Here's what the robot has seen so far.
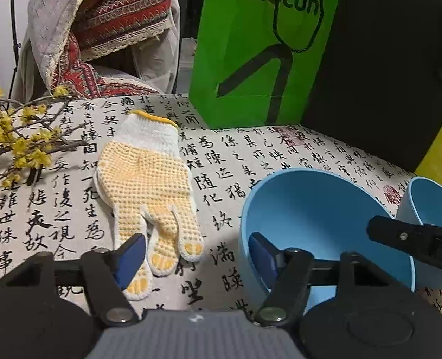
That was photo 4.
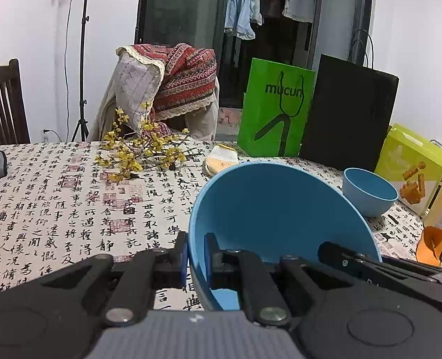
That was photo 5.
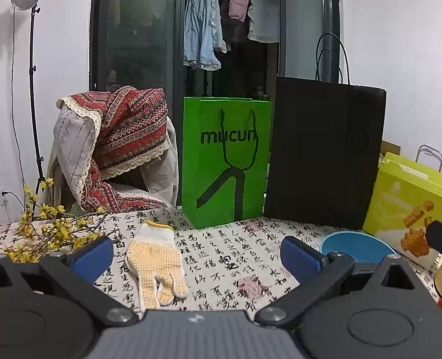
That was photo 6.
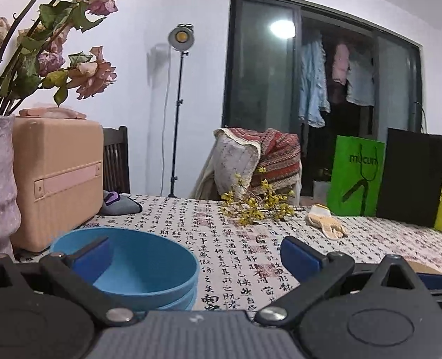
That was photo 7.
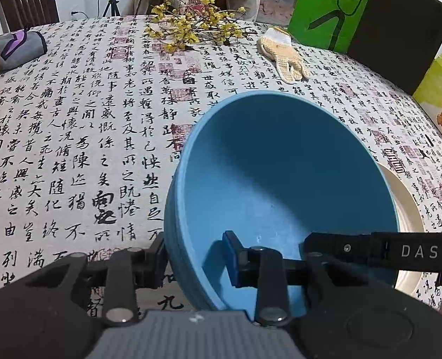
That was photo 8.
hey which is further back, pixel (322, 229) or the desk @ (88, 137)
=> the desk @ (88, 137)
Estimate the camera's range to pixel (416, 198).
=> 38.8 centimetres
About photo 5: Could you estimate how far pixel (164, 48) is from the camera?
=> 114.3 centimetres
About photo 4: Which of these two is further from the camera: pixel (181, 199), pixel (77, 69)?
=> pixel (77, 69)
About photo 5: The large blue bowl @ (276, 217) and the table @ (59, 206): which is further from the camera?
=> the table
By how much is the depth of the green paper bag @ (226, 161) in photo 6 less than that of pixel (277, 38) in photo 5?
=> 271.2 centimetres
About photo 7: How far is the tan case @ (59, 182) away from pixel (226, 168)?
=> 94.8 centimetres
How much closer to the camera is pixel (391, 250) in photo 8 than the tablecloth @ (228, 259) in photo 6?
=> 35.4 centimetres
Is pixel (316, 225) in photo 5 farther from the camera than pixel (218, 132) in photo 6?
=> no
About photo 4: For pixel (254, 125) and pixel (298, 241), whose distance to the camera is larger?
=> pixel (254, 125)
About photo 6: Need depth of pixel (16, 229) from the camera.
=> 47.5 centimetres
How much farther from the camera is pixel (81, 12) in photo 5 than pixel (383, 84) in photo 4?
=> 92.6 centimetres
